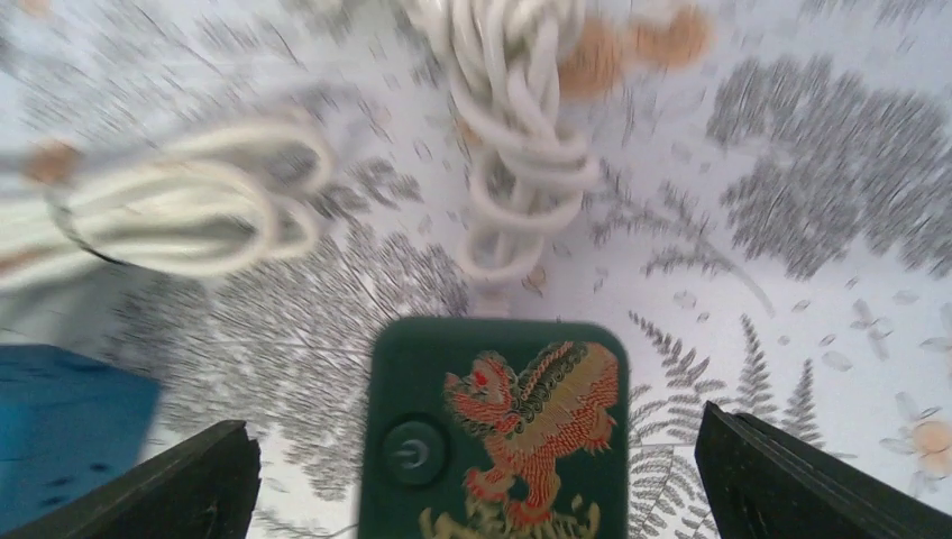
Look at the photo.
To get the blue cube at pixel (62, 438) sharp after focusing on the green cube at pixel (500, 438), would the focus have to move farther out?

yes

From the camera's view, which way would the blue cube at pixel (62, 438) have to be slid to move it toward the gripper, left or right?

right

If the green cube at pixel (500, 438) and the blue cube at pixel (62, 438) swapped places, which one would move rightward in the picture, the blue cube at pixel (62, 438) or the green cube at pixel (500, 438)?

the blue cube

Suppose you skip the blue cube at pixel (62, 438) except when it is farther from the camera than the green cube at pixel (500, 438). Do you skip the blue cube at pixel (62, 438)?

no

